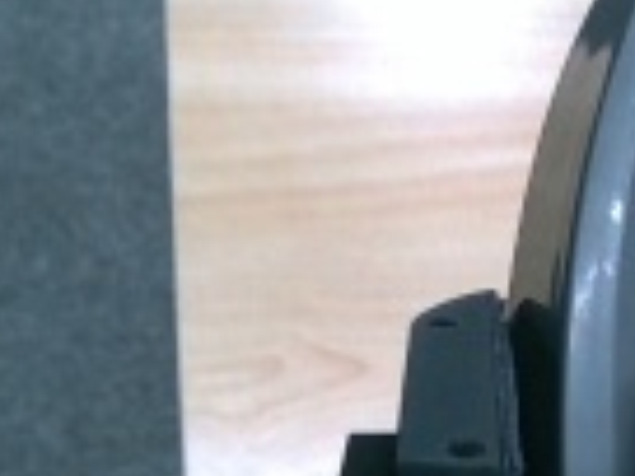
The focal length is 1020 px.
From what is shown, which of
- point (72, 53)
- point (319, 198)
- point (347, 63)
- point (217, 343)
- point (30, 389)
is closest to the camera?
point (217, 343)

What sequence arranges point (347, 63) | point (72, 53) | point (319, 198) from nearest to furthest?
point (319, 198) < point (347, 63) < point (72, 53)

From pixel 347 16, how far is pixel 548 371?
1.049 ft

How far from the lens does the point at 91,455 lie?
0.97 meters

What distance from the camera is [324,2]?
39.5 cm

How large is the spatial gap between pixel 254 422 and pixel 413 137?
0.12 m

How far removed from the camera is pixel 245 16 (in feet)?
1.27

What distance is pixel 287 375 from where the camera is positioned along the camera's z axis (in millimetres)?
311

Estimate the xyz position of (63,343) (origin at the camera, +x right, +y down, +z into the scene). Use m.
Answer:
(-0.241, 0.104, 1.027)

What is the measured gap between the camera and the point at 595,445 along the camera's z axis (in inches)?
3.21

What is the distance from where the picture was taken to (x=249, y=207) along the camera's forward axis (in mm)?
342

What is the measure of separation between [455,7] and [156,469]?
67.3cm

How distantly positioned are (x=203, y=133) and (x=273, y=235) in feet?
0.15

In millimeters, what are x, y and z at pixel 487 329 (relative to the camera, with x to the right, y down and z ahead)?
(16, 9, 96)

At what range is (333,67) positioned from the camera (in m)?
0.38

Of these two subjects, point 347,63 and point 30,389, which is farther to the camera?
point 30,389

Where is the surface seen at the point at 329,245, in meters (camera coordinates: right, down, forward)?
(0.005, 0.003, 0.337)

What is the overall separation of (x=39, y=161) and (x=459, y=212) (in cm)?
85.7

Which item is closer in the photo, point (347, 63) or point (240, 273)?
point (240, 273)

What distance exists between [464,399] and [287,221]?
259 millimetres

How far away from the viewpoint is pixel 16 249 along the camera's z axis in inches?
42.38

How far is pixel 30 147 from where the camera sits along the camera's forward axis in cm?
114.4
